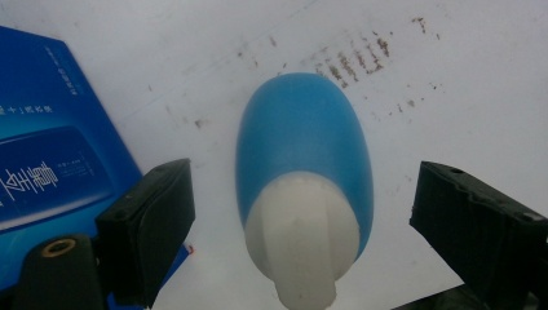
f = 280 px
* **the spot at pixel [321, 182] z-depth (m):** 0.079
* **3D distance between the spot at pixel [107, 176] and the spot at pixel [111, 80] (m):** 0.097
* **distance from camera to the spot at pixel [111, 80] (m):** 0.273
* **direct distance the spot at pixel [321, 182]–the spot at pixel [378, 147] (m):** 0.194
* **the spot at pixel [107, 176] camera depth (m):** 0.242
